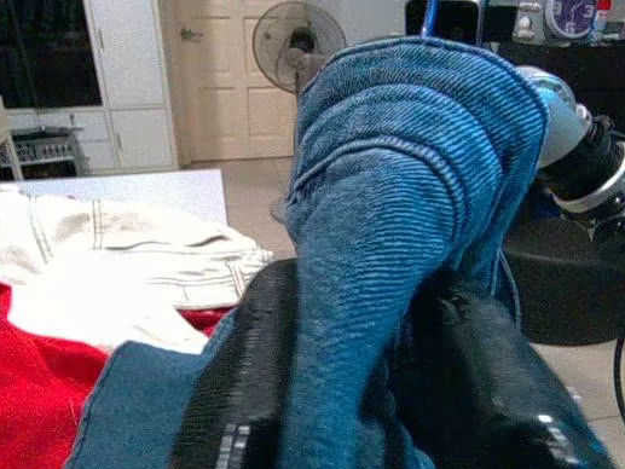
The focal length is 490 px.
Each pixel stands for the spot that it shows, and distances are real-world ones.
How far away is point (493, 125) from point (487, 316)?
0.040 m

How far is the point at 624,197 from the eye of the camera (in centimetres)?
34.7

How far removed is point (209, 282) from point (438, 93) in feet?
1.654

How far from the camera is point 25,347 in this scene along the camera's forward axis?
431 millimetres

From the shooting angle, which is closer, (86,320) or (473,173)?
(473,173)

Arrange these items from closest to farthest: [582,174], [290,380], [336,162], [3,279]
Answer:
[290,380] < [336,162] < [582,174] < [3,279]

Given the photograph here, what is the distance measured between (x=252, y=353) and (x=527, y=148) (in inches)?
2.65

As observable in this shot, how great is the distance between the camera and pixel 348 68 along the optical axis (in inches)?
3.84

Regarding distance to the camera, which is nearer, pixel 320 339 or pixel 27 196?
pixel 320 339

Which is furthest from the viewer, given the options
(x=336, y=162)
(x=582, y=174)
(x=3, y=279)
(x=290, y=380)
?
(x=3, y=279)

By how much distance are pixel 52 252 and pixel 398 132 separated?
0.616 m

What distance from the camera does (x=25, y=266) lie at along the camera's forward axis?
58.9 cm

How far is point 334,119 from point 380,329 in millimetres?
42

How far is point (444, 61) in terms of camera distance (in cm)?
9.5

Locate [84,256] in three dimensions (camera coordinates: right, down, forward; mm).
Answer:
(-265, 26, 566)

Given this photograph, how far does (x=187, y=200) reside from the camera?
90.1cm

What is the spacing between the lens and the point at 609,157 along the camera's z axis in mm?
345

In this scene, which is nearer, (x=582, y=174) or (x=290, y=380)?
(x=290, y=380)

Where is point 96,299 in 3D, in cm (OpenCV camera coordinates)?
(-21.8, 6.5, 49.3)

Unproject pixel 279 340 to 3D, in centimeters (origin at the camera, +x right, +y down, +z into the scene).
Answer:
(-0.4, 1.4, 6.6)

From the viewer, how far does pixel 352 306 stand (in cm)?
6.6

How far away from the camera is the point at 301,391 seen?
0.060 metres

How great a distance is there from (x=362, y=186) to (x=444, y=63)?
1.48 inches
